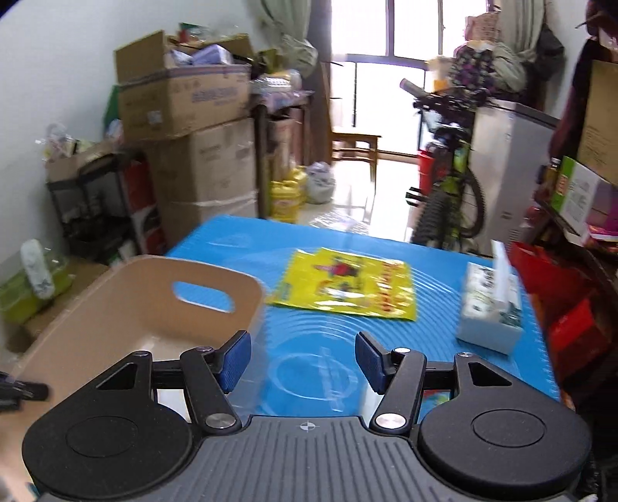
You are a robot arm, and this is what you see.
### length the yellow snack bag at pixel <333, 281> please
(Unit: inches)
About 8.2 in.

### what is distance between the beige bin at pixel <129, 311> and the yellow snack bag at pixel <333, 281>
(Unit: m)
About 0.304 m.

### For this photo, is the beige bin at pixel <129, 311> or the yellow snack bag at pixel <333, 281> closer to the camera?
The beige bin.

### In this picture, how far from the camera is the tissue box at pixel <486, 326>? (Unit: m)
About 0.323 m.

